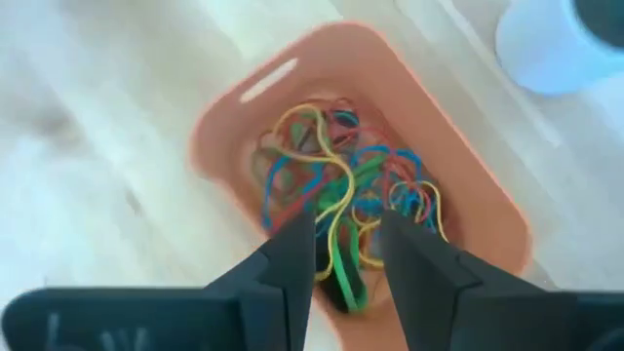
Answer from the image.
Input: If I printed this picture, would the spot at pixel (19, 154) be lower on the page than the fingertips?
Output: no
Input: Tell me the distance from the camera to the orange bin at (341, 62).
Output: 22.1 cm
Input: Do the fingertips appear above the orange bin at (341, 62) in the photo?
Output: no
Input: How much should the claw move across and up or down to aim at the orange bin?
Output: right by 1.1 cm, up by 5.1 cm
